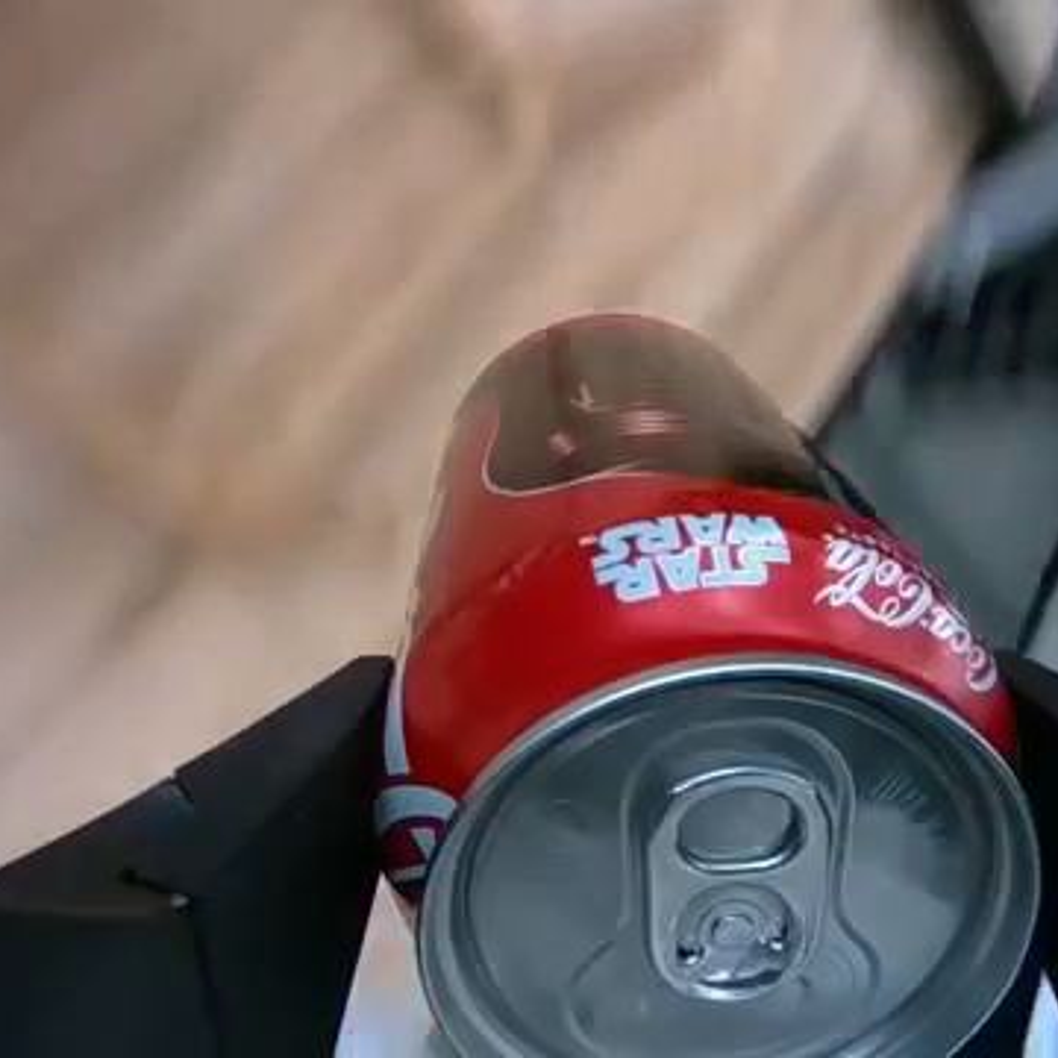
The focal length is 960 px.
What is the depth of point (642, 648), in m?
0.075
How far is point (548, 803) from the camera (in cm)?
7.9
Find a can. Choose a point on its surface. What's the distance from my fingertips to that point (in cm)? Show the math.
Where the fingertips would meet: at (687, 703), depth ≈ 11.0 cm
Can: at (706, 836), depth ≈ 8.1 cm
Ahead = object depth - fingertip depth = 8.1 - 11.0 = -2.9 cm
Right of the fingertips ≈ -0.1 cm
Down from the fingertips ≈ 0.6 cm
Distance = sqrt(ahead^2 + right^2 + down^2) = sqrt((-2.9)^2 + (-0.1)^2 + 0.6^2) = 3.0 cm
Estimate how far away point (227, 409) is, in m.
0.370
